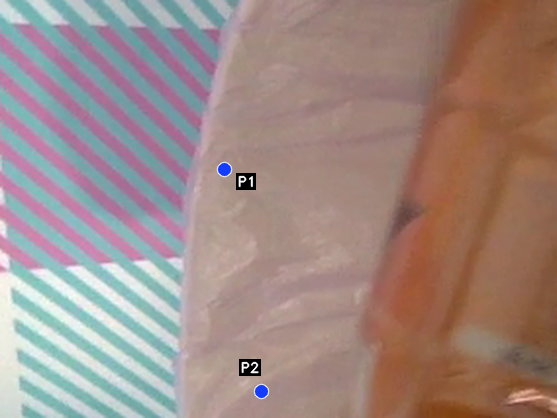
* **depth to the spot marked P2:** 21 centimetres
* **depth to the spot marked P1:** 17 centimetres
